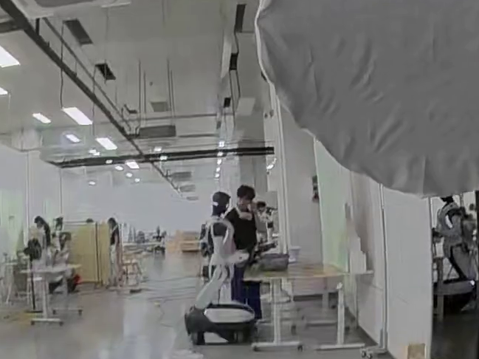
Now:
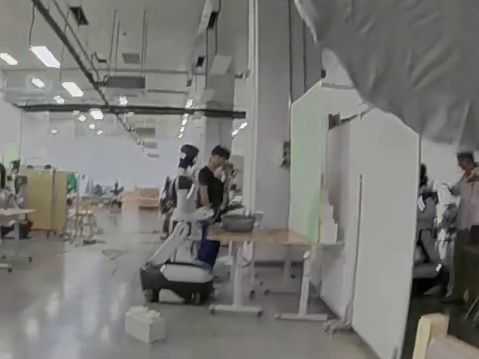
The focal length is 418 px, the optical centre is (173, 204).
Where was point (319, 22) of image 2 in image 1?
[294, 109]
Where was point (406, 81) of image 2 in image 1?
[370, 148]
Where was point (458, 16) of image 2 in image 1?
[403, 92]
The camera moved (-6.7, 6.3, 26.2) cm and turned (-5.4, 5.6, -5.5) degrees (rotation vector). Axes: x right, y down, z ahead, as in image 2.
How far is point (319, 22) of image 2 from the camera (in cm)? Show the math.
Match in image 1: (294, 109)
Lens distortion: too large to triangulate
Estimated depth ≈ 83.1 cm
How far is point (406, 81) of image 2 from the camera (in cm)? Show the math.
Match in image 1: (370, 148)
Lens distortion: too large to triangulate
Estimated depth ≈ 79.5 cm
